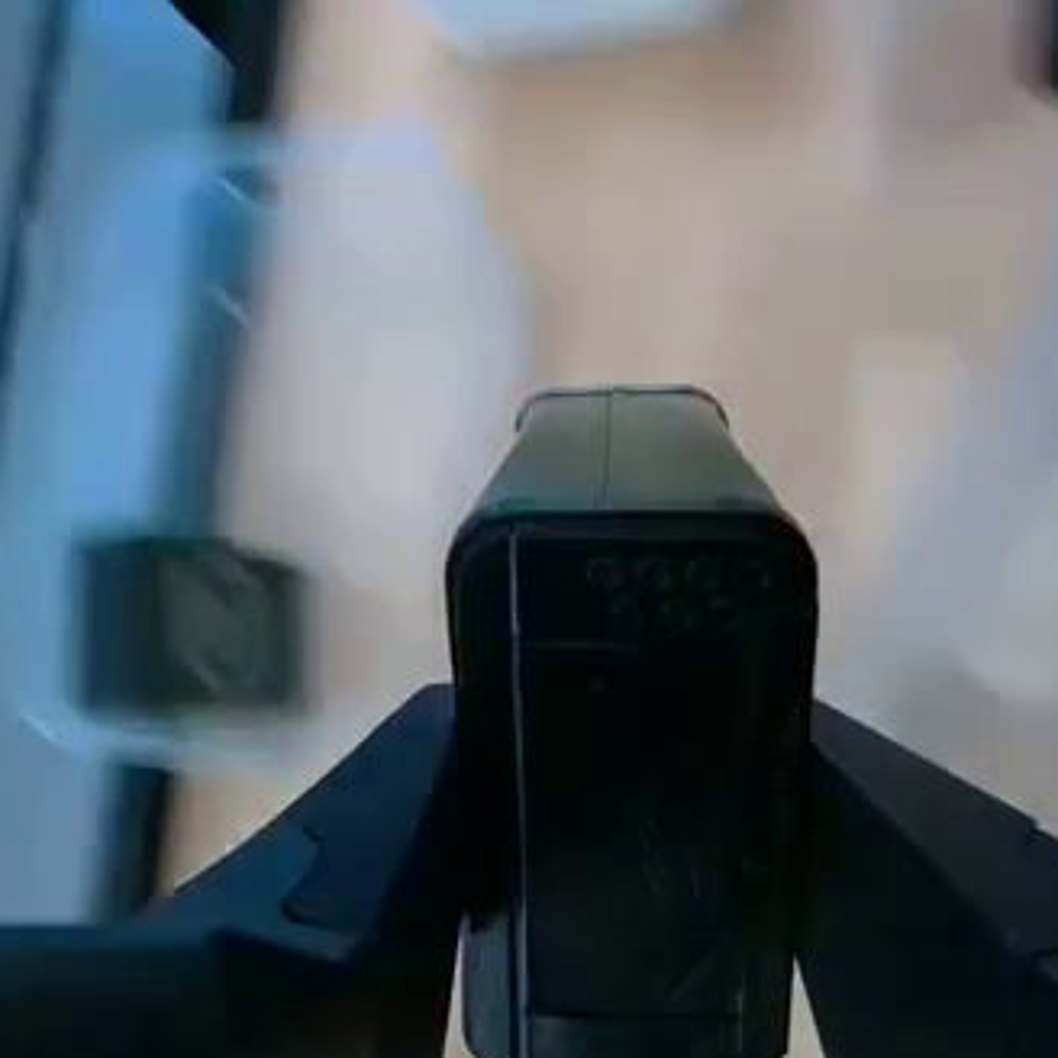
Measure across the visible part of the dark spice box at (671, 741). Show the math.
Actual size ≈ 2.8 cm
Endpoints: (462, 741), (808, 741)
Apparent size = 808 - 462 = 346 px
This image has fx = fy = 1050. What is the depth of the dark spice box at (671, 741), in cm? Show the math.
Depth = focal length · actual size / apparent size = 1050 · 2.8 / 346 = 8.5 cm
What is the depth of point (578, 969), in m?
0.09
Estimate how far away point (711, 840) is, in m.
0.09
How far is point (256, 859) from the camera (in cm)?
6.8
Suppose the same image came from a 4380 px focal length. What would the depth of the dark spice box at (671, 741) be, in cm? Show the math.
Depth = focal length · actual size / apparent size = 4380 · 2.8 / 346 = 35.4 cm
